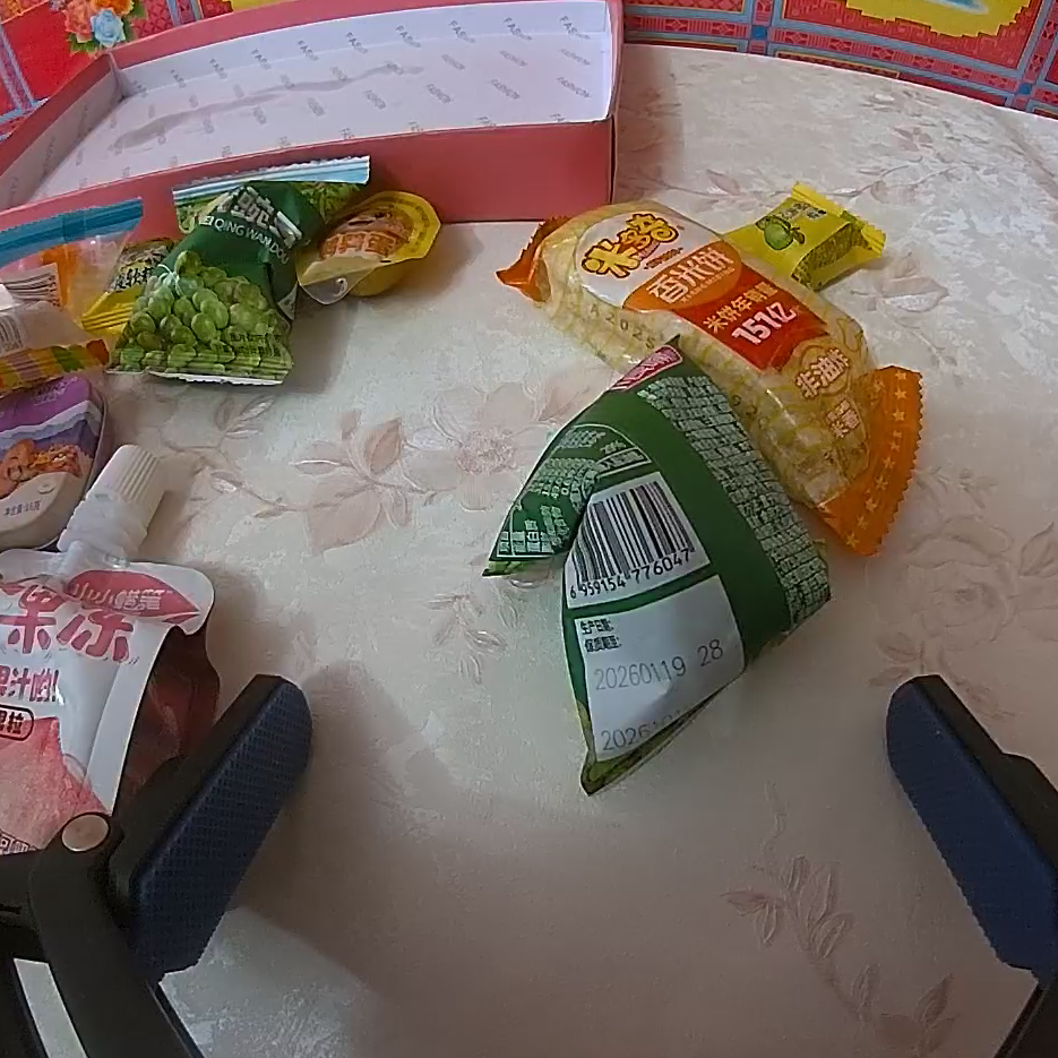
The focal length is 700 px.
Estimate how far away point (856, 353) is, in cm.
13.9
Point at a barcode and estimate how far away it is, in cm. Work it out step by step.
Position in the image: (635, 533)
Endpoints: (569, 556), (684, 516)
Span in the image = sqrt((684 - 569)**2 + (556 - 516)**2) = 122 px
Physical span ~ 1.7 cm
Depth = focal length * physical span / span in the image = 700 * 1.7 / 122 = 9.8 cm
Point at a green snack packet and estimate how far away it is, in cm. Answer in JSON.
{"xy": [691, 564], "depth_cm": 9.6}
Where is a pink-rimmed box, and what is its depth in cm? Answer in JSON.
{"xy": [478, 88], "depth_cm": 24.1}
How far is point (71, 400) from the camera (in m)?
0.132
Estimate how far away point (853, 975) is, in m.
0.086
